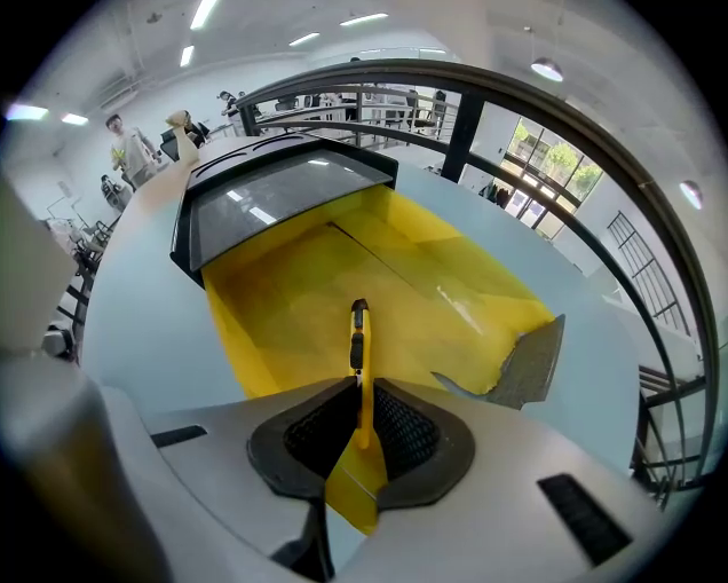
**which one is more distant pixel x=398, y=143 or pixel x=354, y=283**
Pixel x=398, y=143.

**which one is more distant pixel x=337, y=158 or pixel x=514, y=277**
Pixel x=337, y=158.

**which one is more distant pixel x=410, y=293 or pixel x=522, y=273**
Pixel x=522, y=273.

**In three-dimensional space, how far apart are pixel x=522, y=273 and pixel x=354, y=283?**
Approximately 22.8 cm.

